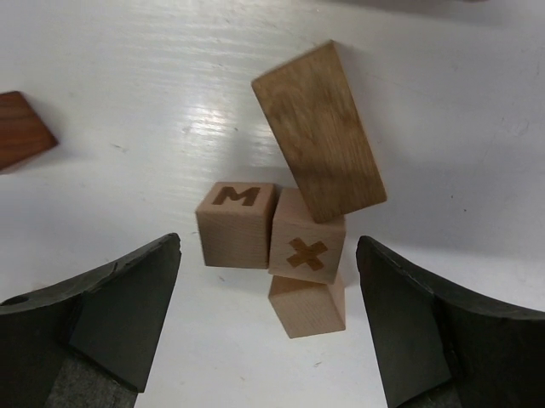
Tell me whether pixel (197, 76) is closer to the camera than the darker oblong wood block at pixel (319, 132).
Answer:
no
What's the camera depth reading for pixel (413, 219)?
Answer:
About 160 mm from the camera.
I'm wondering how far the darker oblong wood block at pixel (319, 132) is from pixel (174, 117).
Answer:
I'd say 73 mm.
